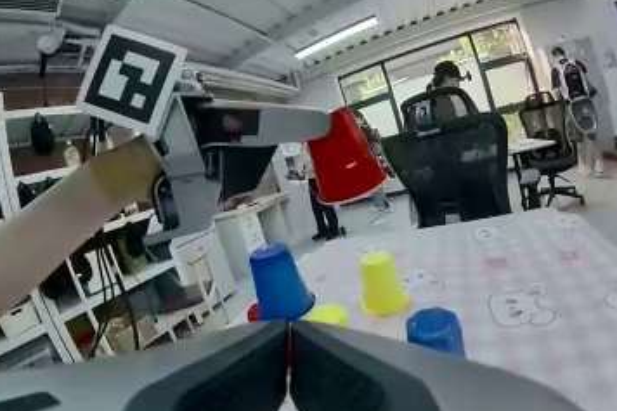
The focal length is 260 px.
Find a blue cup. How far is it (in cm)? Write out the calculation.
Pixel: (278, 283)
Opposite edges: (255, 286), (300, 279)
Span in the image = √((300 - 255)² + (286 - 279)²) = 46 px
Actual span ≈ 5.2 cm
Distance from the camera = focal length × actual span / span in the image = 260 × 5.2 / 46 = 29.4 cm
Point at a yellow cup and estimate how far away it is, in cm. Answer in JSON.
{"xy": [382, 293], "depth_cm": 35.7}
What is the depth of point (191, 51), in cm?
311.2
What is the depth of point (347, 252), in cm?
64.3
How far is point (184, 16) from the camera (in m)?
2.370
